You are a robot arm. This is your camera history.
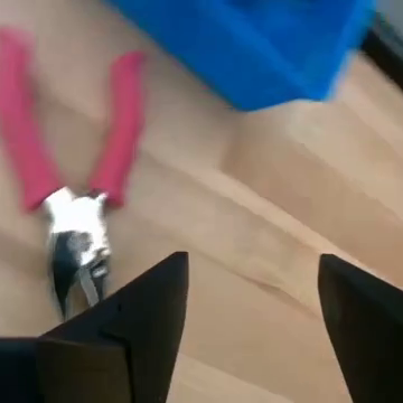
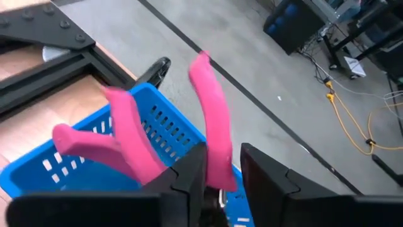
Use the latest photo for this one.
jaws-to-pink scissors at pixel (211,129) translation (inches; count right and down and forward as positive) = [-0.2, -0.6, -0.2]
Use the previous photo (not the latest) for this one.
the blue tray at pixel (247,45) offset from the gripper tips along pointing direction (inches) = 3.3
